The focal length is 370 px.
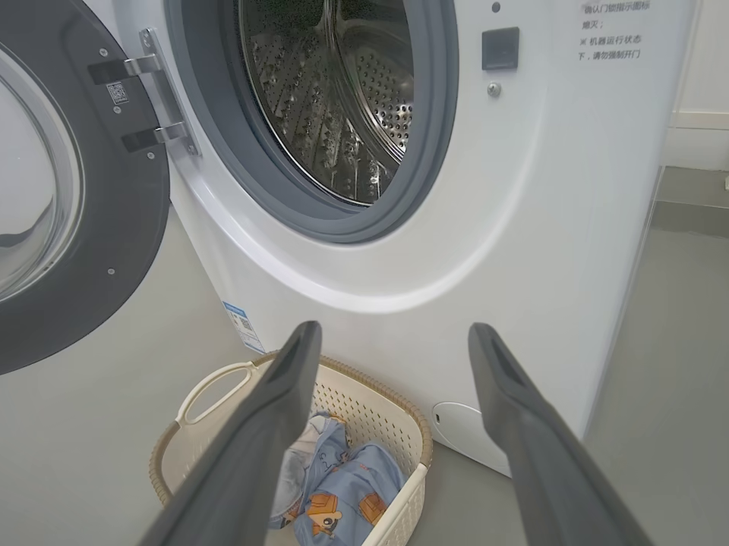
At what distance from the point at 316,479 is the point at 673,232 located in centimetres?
95.4

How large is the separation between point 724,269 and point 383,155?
0.718m

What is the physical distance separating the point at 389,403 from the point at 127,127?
438mm

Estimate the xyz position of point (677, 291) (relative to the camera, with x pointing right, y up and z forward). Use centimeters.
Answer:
(59.8, -3.4, 67.3)

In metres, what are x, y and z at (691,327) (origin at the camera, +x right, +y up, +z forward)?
(0.556, -0.092, 0.592)

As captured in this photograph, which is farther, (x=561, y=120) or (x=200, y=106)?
(x=200, y=106)

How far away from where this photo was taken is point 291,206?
0.451 meters

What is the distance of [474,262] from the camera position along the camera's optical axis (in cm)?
29.9

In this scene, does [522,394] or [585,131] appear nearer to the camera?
[522,394]

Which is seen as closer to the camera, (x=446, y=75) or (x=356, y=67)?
(x=446, y=75)

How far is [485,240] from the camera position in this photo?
0.287 meters

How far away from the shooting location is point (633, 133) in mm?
194

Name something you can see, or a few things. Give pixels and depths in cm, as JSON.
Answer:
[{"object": "washing machine door", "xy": [130, 221], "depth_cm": 47.5}]

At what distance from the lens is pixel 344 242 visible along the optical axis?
41.2 cm

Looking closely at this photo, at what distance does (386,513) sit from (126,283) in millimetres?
429

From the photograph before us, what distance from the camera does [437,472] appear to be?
46.8 cm

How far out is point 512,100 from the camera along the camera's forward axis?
241 millimetres

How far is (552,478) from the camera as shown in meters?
0.060
